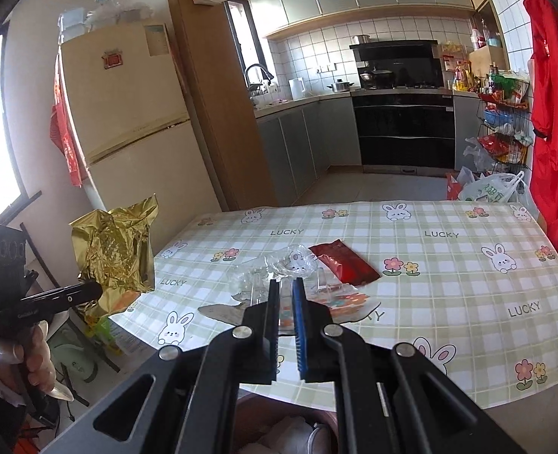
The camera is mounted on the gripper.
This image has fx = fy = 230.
### Please tell me the depth of the spot at pixel x=225, y=39 as seen from the camera.
[A] 9.1in
[B] 33.1in
[C] 17.4in
[D] 4.8in
B

### The spot at pixel x=440, y=122: less than 36in from camera?
[A] Yes
[B] No
B

### How far is the spot at pixel x=396, y=105 from me, looking through this camera?
[A] 62.9in
[B] 44.3in
[C] 31.2in
A

### Does the spot at pixel x=308, y=308 sit beyond the 6in mark from the camera?
[A] Yes
[B] No
B

### nearer the camera? the spot at pixel x=474, y=259 or the spot at pixel x=139, y=260
[A] the spot at pixel x=474, y=259
[B] the spot at pixel x=139, y=260
B

### How far does the spot at pixel x=440, y=92 lie from the point of view of this shot?
[A] 51.4in
[B] 75.5in
[C] 110.8in
[D] 162.6in
A

